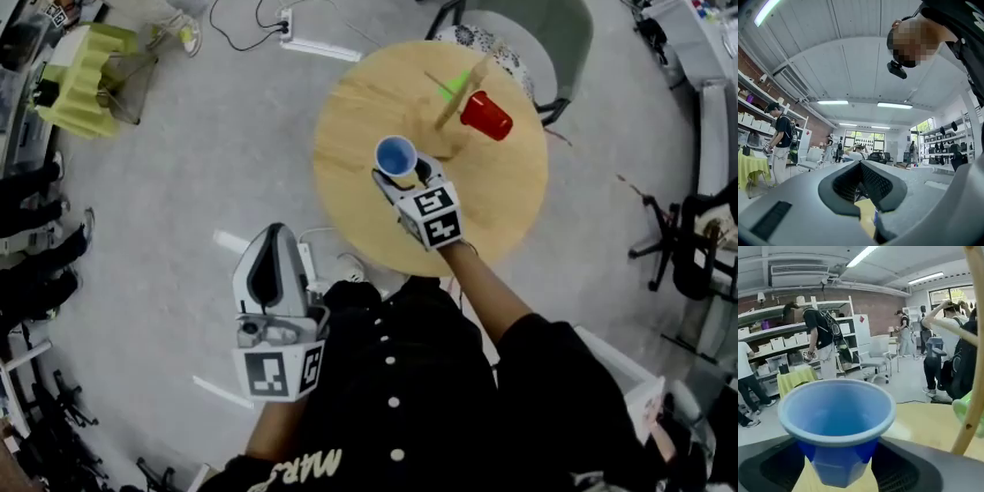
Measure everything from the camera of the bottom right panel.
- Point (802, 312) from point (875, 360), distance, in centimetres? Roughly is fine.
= 160
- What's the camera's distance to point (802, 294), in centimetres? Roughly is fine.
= 280
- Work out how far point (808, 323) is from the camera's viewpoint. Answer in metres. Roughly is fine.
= 1.37
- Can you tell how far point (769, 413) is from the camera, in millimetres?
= 1655
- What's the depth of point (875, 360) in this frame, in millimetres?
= 2447
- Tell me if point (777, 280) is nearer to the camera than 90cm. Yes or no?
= No
